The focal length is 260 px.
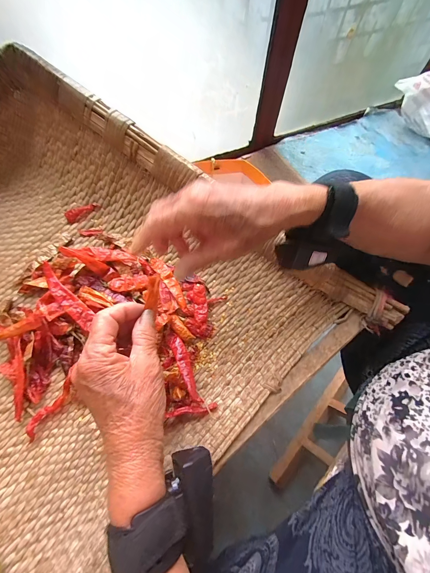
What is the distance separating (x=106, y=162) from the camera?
39.1 centimetres

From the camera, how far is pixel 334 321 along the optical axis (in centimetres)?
31.6

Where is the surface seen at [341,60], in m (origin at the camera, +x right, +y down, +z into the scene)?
(0.436, -0.778, 0.886)

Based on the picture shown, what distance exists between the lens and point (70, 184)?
1.387ft

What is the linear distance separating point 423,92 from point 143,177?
124.3cm

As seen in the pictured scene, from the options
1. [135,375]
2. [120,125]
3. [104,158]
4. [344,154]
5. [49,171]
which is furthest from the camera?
[344,154]

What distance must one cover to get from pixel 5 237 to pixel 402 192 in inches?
20.80

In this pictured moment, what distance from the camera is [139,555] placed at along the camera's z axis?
0.155m

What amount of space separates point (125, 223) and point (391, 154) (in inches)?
45.15

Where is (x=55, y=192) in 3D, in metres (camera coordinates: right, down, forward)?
(-0.266, -0.157, 0.428)

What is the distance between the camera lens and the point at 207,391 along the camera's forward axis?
30.0cm

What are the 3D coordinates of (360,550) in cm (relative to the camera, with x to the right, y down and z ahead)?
(14.7, 26.6, 25.9)

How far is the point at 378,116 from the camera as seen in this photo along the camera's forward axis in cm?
115.2

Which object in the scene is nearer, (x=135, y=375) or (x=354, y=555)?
(x=135, y=375)

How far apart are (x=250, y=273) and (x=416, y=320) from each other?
0.217m

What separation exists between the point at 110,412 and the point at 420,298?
0.366m

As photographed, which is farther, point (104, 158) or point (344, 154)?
point (344, 154)

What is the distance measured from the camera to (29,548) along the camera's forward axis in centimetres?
24.6

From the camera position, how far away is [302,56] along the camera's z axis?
2.761 feet

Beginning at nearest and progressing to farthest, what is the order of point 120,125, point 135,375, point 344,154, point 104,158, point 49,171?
point 135,375, point 120,125, point 104,158, point 49,171, point 344,154

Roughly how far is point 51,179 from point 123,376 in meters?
0.399

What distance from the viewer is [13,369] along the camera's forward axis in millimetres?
301

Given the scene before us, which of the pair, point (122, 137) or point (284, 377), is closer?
point (284, 377)
